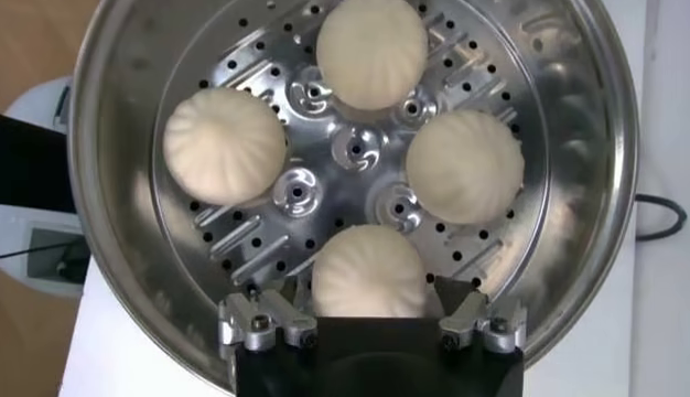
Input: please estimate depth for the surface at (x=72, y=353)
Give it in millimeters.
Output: Looks like 376 millimetres.
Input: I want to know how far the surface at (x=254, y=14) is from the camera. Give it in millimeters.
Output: Maybe 269 millimetres.
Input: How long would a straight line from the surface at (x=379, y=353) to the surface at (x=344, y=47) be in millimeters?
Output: Around 187 millimetres.
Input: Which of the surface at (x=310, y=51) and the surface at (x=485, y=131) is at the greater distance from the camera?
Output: The surface at (x=310, y=51) is further away.
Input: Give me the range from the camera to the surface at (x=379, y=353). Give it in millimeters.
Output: Somewhere near 141 millimetres.
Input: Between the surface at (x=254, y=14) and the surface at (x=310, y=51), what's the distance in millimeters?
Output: Approximately 48 millimetres.
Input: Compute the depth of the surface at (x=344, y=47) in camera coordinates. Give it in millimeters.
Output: The surface at (x=344, y=47) sits about 238 millimetres away.
